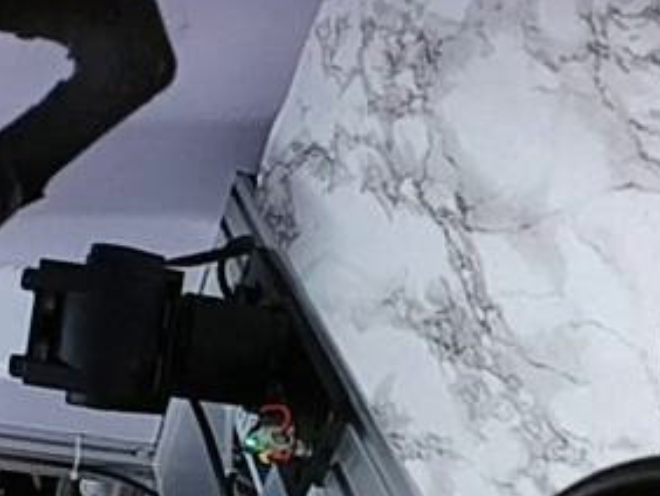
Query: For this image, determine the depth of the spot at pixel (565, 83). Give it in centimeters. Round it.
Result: 29cm
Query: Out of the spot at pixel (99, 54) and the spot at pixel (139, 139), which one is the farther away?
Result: the spot at pixel (139, 139)
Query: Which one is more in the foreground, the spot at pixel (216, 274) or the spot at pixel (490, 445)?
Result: the spot at pixel (490, 445)
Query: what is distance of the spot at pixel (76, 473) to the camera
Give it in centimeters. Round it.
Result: 71cm
